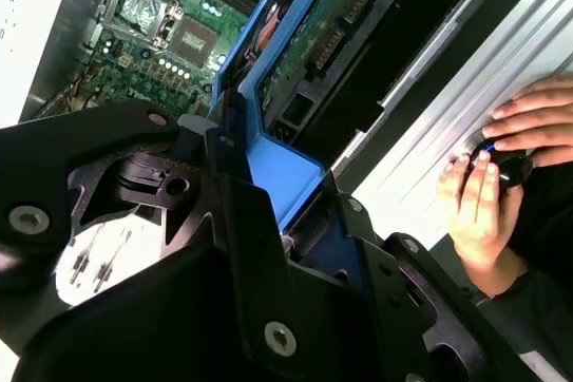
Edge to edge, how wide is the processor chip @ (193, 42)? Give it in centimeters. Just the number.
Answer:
4.2
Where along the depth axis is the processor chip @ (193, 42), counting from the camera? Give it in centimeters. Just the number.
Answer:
43.0
